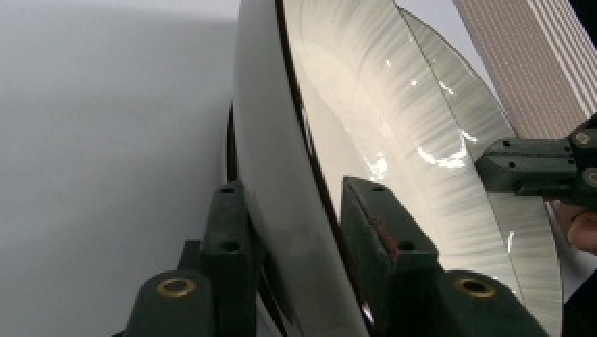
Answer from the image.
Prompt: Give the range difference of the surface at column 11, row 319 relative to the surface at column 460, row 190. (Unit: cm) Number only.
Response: -10.7

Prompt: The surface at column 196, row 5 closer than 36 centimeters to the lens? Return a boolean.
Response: true

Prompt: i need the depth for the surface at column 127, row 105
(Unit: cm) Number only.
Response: 15.9

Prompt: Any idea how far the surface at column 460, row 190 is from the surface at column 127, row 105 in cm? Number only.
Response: 15.2

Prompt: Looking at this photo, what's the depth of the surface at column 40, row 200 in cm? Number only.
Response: 12.8

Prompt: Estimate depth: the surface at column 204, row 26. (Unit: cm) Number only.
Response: 19.8

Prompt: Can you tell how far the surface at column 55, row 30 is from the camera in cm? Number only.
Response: 15.3

